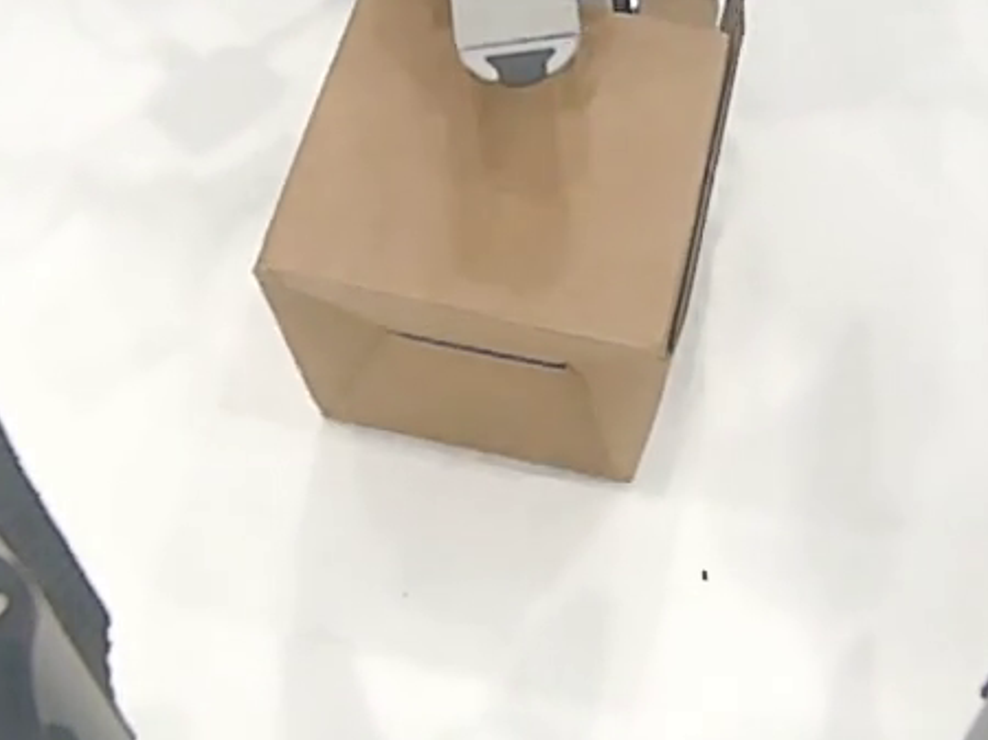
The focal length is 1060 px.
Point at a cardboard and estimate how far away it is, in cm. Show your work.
Position in the image: (475, 268)
Edges: (307, 130), (703, 218)
Span in pixels = √((703 - 307)² + (218 - 130)²) = 406 px
Physical span ≈ 8.5 cm
Depth = focal length × physical span / span in pixels = 1060 × 8.5 / 406 = 22.2 cm
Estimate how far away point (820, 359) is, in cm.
28.4
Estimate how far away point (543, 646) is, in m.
0.240
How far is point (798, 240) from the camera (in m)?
0.306
